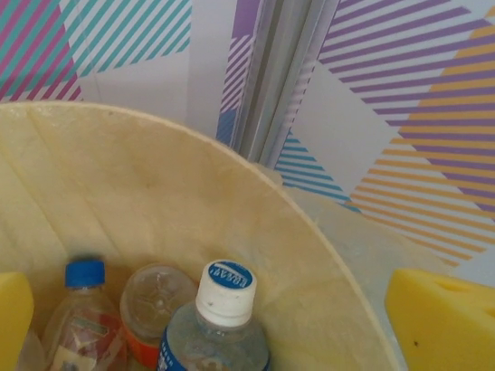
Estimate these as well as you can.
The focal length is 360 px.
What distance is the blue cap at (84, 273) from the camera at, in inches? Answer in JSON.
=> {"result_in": 11}
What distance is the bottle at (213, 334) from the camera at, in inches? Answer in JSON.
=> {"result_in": 7}
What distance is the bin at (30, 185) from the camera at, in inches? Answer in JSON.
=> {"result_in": 8}
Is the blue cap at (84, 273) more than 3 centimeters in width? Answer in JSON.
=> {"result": false}
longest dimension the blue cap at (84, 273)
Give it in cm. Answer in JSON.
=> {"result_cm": 3}
